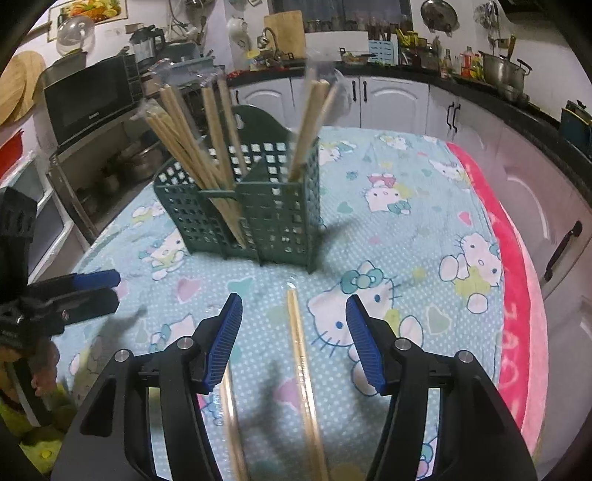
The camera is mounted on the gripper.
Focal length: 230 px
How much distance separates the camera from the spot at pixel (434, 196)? It's roughly 0.308 meters from the lens.
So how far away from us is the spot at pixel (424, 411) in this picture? Maybe 0.043 meters.
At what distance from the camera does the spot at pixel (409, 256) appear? It's about 0.236 meters away.
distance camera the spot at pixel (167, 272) 0.265 meters or so.
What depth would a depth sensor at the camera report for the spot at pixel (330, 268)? Maybe 0.242 meters.
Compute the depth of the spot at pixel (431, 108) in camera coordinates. About 0.922 meters from the camera.
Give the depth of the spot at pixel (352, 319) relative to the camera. Depth: 0.110 meters.
